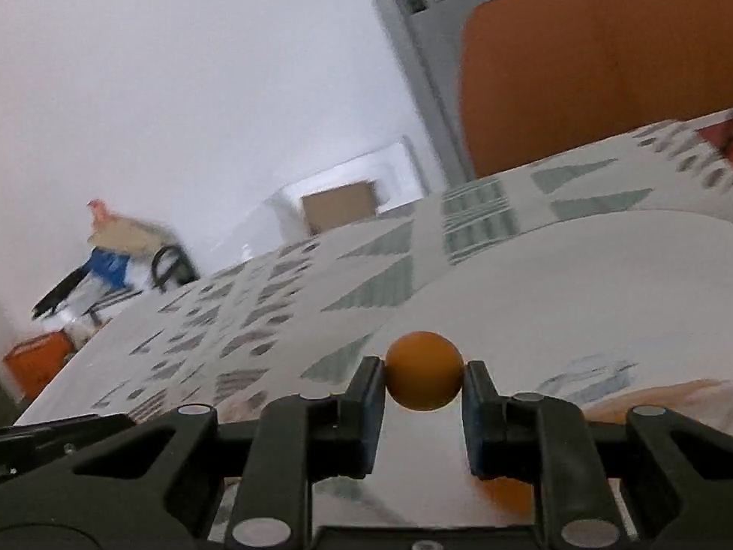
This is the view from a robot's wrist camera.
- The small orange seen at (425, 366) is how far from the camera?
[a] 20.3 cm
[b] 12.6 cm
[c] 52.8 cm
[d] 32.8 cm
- [b]
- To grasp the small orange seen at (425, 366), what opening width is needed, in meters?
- 0.018 m
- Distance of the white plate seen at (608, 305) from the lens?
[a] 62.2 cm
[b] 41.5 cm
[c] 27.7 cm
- [c]
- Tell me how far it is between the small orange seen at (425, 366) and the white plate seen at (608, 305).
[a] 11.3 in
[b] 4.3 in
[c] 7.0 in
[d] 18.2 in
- [c]
